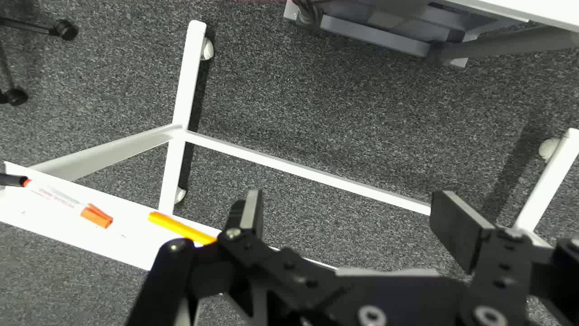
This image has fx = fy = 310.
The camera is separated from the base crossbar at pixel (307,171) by 1068 mm.
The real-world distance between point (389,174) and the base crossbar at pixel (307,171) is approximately 346 mm.
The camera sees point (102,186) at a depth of 1378 mm.
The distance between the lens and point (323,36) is 1088 mm.
